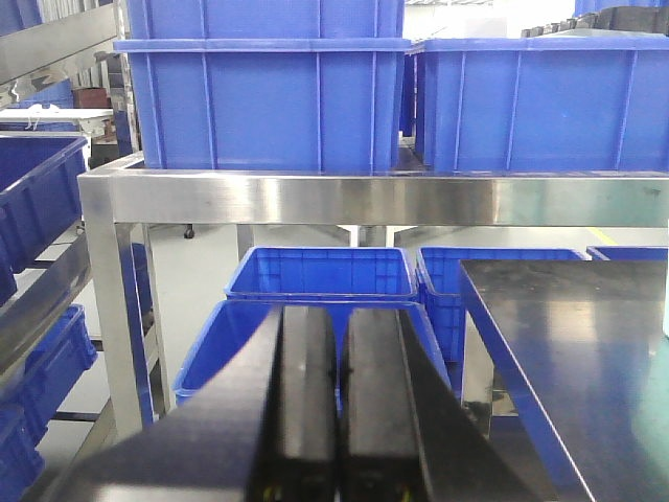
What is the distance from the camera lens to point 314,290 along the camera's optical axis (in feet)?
4.543

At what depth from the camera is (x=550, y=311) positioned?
0.499 m

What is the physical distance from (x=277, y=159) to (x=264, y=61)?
0.383ft

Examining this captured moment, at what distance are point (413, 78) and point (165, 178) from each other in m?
0.425

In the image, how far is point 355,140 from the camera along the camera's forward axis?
0.633 meters

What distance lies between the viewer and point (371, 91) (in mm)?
613

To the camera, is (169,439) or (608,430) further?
(608,430)

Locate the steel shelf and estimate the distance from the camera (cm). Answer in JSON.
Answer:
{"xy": [345, 199], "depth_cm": 60.1}

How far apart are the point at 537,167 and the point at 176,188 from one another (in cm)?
44.4

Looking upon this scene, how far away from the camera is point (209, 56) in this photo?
608 millimetres

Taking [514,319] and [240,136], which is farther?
[240,136]

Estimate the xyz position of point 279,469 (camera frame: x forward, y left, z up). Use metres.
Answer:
(0.079, 0.007, -0.037)

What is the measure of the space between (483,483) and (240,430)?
32mm

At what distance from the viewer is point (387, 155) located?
63.8 centimetres

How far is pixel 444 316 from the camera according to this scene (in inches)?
43.07

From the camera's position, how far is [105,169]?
638 mm

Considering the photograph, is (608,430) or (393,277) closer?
(608,430)

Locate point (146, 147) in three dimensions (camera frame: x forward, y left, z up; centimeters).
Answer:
(65.9, 22.2, 10.2)
